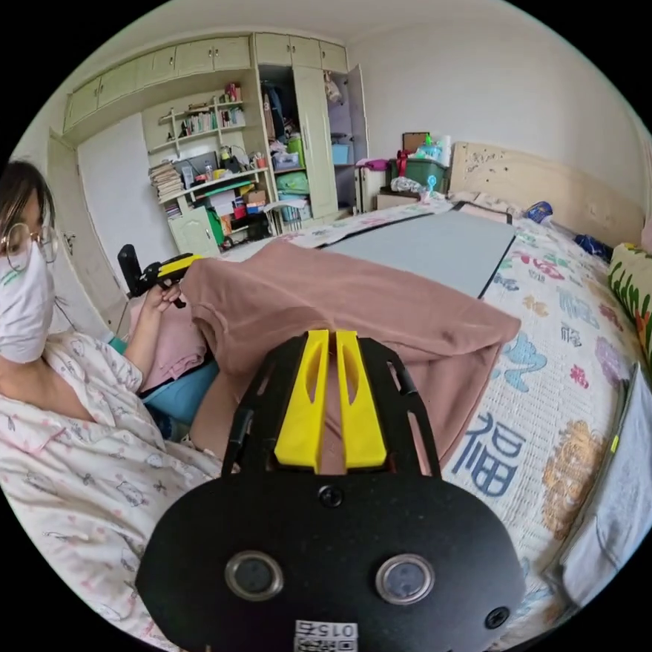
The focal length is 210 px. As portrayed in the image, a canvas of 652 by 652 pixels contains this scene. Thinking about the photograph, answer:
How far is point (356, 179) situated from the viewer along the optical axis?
119.96 inches

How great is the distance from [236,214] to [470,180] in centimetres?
356.6

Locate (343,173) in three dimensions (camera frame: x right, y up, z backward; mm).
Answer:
(298, 2933, -3445)

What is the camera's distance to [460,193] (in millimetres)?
1966

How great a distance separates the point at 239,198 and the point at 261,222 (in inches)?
24.85

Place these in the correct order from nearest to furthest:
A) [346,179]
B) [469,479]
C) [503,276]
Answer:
[469,479]
[503,276]
[346,179]

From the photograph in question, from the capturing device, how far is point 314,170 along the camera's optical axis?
305.6cm

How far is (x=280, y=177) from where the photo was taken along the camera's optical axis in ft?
9.682

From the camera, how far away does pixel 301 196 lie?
10.723 ft

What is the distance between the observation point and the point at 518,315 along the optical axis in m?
0.420

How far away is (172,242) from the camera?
281.3 centimetres

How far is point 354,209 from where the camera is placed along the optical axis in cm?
341.5

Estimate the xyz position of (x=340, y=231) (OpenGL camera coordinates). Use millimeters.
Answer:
(76, 534, -1129)

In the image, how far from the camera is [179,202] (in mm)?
2230

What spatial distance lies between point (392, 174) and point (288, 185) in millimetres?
1674

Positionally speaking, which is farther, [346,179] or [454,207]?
[346,179]

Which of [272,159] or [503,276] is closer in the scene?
[503,276]

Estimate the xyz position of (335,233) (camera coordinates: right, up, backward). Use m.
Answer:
(0.050, 0.516, -1.111)

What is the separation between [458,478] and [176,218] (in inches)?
137.67

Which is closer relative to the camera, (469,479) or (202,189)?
(469,479)

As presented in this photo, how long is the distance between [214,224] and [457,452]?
3.658 metres

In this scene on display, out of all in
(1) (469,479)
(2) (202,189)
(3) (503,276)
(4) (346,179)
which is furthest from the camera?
(4) (346,179)

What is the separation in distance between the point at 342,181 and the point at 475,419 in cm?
441.3
